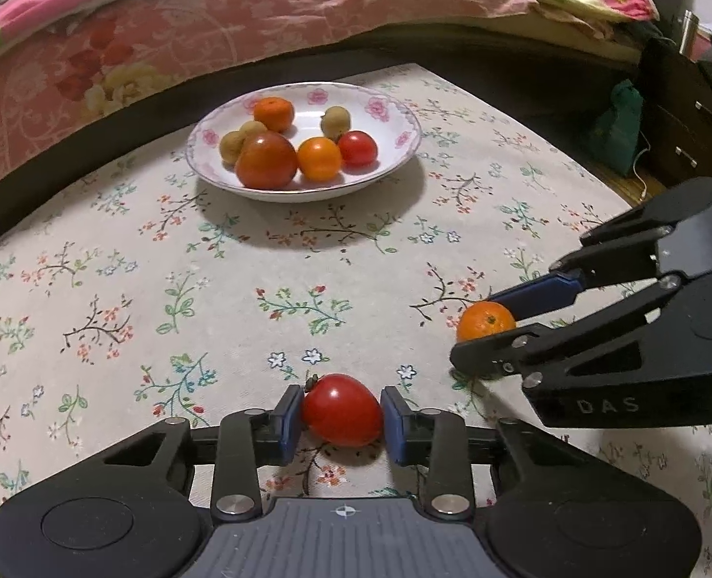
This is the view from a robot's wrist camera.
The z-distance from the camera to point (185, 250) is 22.5 cm.
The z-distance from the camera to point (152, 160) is 29.3 cm.
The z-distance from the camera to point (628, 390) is 7.3 cm.
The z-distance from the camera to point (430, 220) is 24.7 cm.
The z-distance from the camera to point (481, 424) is 16.4 cm.
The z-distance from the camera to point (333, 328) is 19.4 cm.
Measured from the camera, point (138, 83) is 25.9 cm away.
